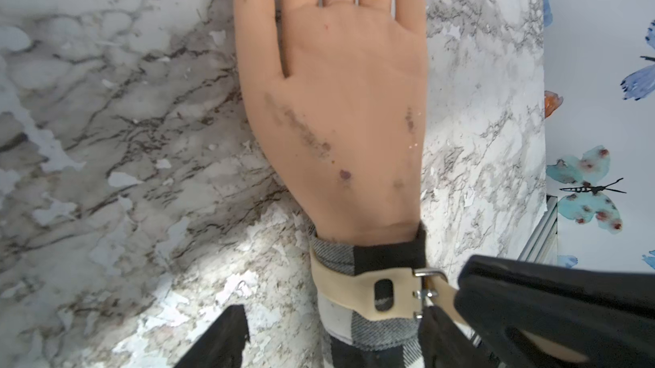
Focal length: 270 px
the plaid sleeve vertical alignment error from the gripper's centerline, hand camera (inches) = 2.0 down
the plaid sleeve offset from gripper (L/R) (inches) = 0.8 to the right
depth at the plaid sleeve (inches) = 5.2
